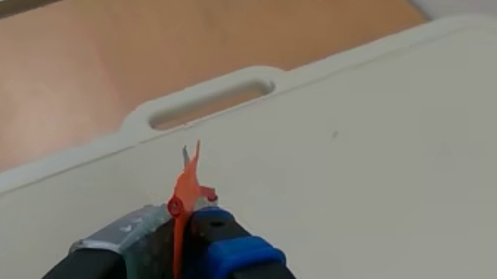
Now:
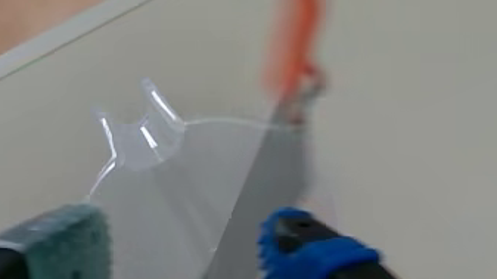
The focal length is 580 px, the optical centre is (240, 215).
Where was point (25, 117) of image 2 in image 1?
[28, 229]
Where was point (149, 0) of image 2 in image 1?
[144, 142]
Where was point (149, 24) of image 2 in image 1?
[145, 162]
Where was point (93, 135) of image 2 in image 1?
hidden
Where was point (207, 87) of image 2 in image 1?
hidden
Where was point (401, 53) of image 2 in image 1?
[348, 218]
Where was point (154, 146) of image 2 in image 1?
out of view
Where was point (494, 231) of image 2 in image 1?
out of view
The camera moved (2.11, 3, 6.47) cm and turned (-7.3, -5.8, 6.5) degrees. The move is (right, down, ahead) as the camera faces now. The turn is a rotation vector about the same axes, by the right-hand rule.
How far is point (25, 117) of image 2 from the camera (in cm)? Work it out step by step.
Match in image 1: (28, 229)
Lens distortion: small
Corrected for the turn = (28, 229) rotated by (7.3, 5.8, -6.5) degrees = (91, 176)
Shift in x = 91 - 25 = 66 px
Pixels from centre = 91 - 240 = -149 px
Depth = (focal length × move right - pixels from centre × move ahead) / shift = (580 × 2.11 - (-149) × 6.47) / 66 = (1223.8 - (-964.03)) / 66 = 2187.83 / 66 = 33.1 cm
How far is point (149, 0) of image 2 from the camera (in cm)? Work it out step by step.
Match in image 1: (144, 142)
Lens distortion: small
Corrected for the turn = (144, 142) rotated by (7.3, 5.8, -6.5) degrees = (190, 75)
Shift in y = 75 - 0 = 75 px
Pixels from centre = 75 - 215 = -140 px
Depth = (focal length × move down - pixels from centre × move ahead) / shift = (580 × 3 - (-140) × 6.47) / 75 = (1740 - (-905.8)) / 75 = 2645.8 / 75 = 35.3 cm
